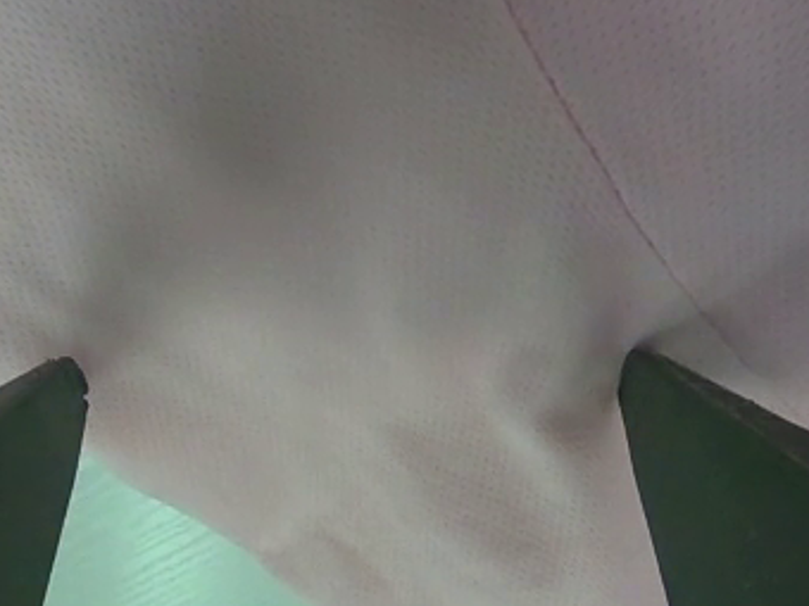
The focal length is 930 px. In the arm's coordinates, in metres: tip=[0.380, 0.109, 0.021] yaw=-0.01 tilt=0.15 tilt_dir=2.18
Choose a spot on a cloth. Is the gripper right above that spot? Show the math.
Cloth: at (341, 65)
Spot straight below the gripper: (350, 367)
Offset right in the picture ≈ -0.001 m
Offset up in the picture ≈ 0.055 m
Picture right, in the arm's axes = (cos(yaw), sin(yaw)) = (cos(-0.01), sin(-0.01)) = (1.000, -0.010)
Picture up, in the arm's axes = (-sin(yaw), cos(yaw)) = (0.010, 1.000)
Move = offset right · picture right + offset up · picture up = -0.001 · (1.000, -0.010) + 0.055 · (0.010, 1.000) = (0.000, 0.055) m
Goal = tip + move = (0.380, 0.109) + (0.000, 0.055) = (0.380, 0.164) m
Length of the move = √(0.000² + 0.055²) = 0.055 m
Lined up (within 0.02 m)? 0.055 ≥ 0.02, so no
